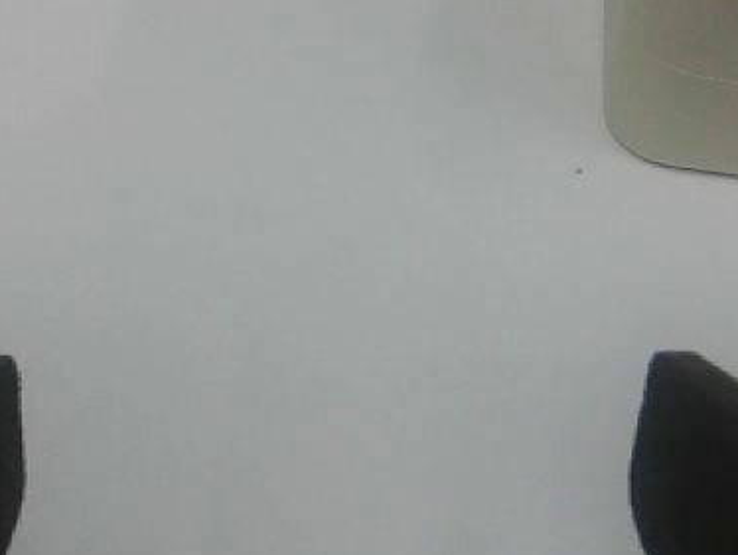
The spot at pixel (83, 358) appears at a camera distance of 39.8 cm.
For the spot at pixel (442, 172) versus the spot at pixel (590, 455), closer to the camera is the spot at pixel (590, 455).
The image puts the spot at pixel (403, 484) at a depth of 37.6 cm.
